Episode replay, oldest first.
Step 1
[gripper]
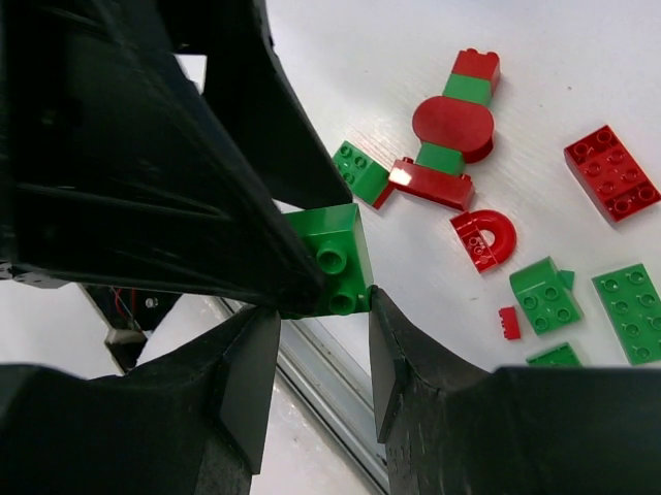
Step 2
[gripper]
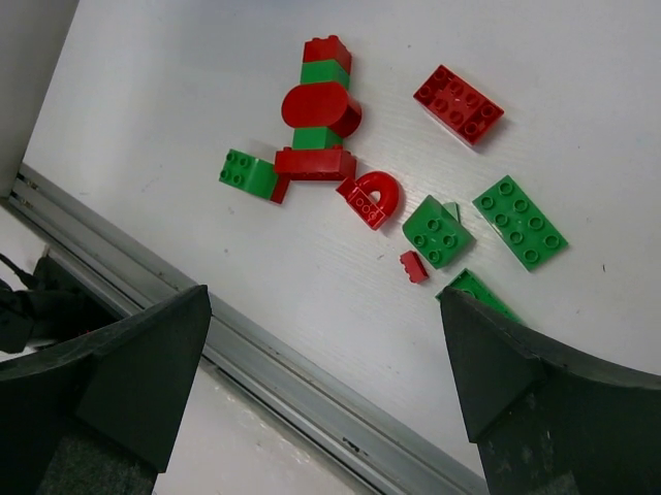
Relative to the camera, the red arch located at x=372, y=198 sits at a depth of 0.34 metres.
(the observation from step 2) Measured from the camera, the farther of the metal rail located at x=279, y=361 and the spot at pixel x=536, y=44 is the metal rail located at x=279, y=361.
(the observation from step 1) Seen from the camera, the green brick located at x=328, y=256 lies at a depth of 0.12 metres.
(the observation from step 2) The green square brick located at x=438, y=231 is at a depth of 0.29 metres.
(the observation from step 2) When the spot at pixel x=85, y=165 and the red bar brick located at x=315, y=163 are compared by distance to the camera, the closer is the red bar brick located at x=315, y=163.
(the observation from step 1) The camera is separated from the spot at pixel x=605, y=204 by 0.28 metres.
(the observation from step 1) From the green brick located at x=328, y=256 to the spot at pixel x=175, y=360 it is 0.06 metres.
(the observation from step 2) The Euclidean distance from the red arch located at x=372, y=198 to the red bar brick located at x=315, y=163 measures 0.06 metres.
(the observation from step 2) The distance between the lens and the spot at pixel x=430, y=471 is 0.31 metres.
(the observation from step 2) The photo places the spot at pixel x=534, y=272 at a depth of 0.28 metres.
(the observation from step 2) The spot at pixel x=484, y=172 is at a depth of 0.30 metres.
